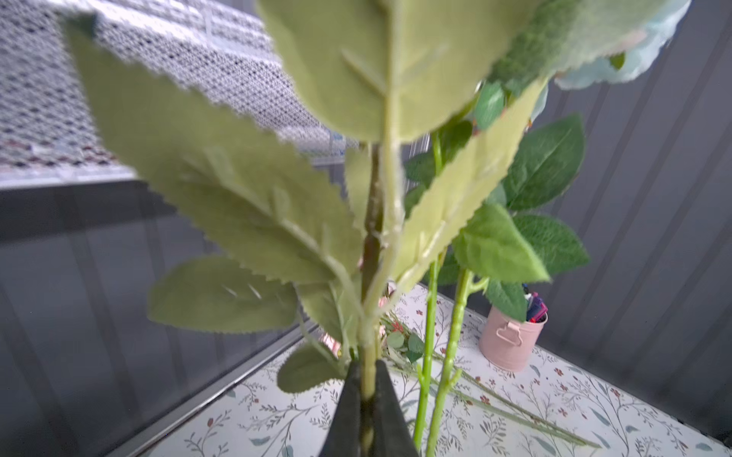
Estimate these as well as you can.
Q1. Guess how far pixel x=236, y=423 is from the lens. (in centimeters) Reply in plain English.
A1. The distance between the lens and pixel x=236, y=423 is 36.2 cm.

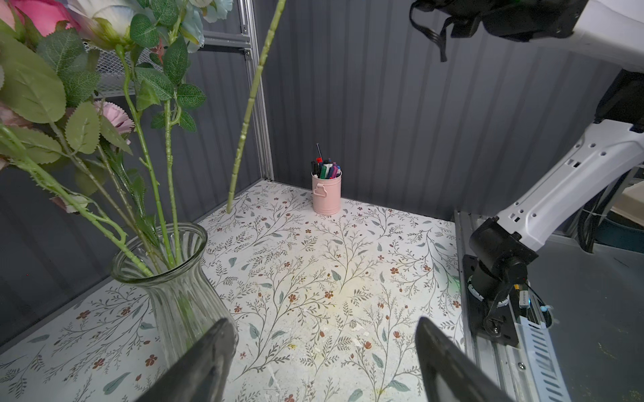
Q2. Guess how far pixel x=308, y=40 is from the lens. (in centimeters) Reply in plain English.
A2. The distance between the lens and pixel x=308, y=40 is 68.6 cm.

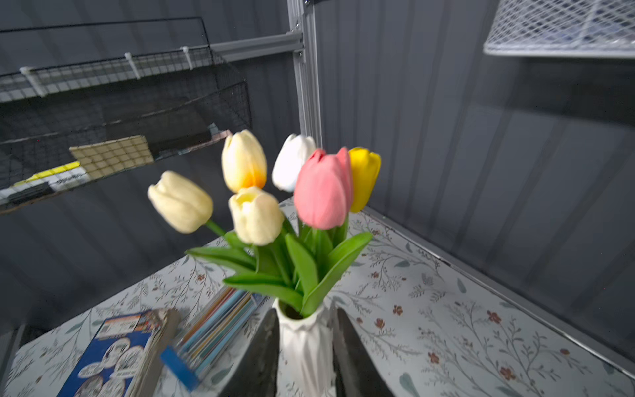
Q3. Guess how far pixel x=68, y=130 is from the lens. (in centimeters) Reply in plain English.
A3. The distance between the lens and pixel x=68, y=130 is 36.4 cm.

